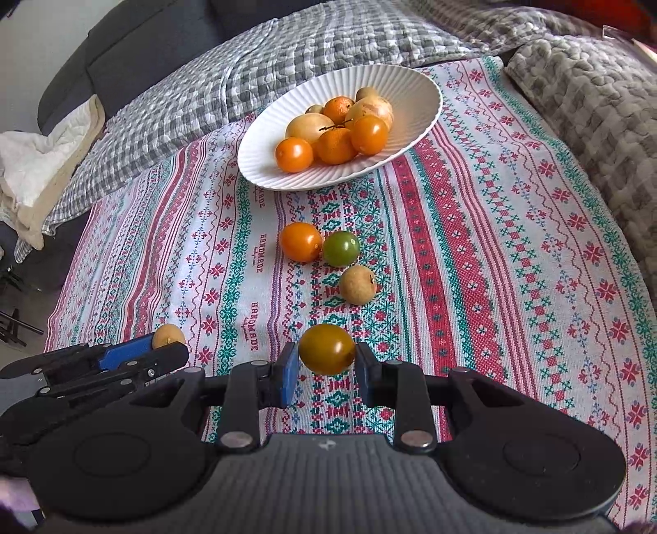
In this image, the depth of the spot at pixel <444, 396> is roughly 0.088m.
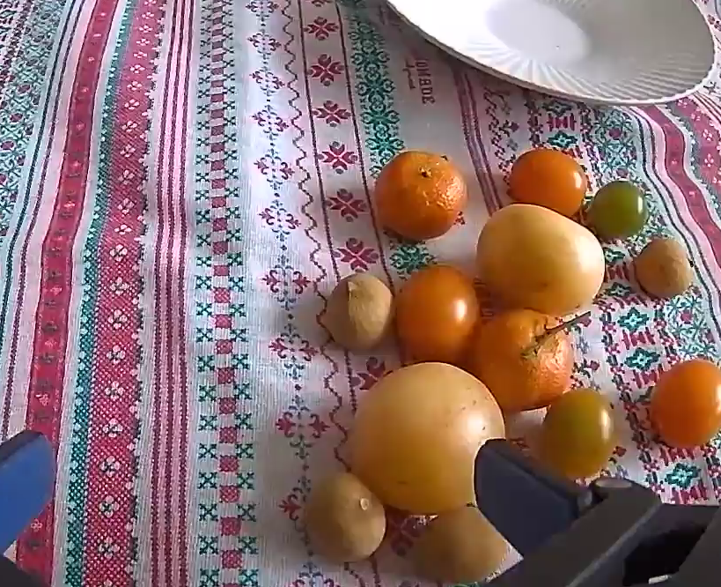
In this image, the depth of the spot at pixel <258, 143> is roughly 0.289m.
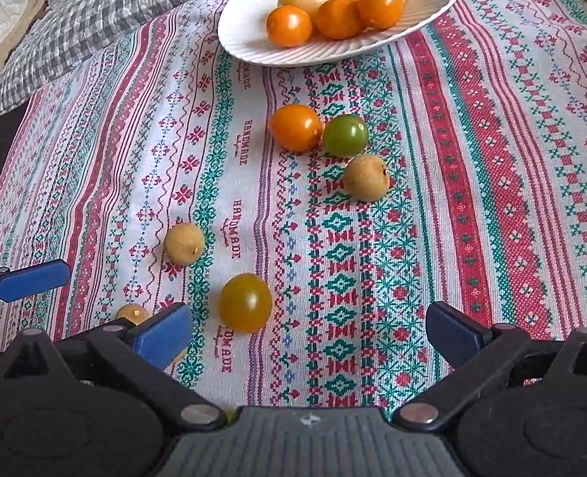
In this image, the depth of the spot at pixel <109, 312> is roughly 0.240m.
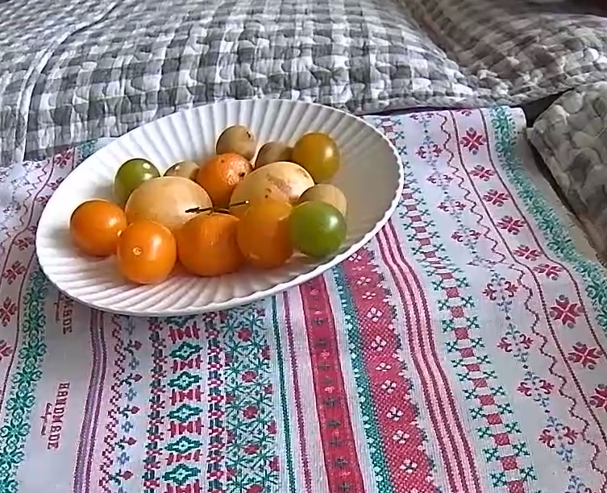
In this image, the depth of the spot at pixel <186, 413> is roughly 0.265m.
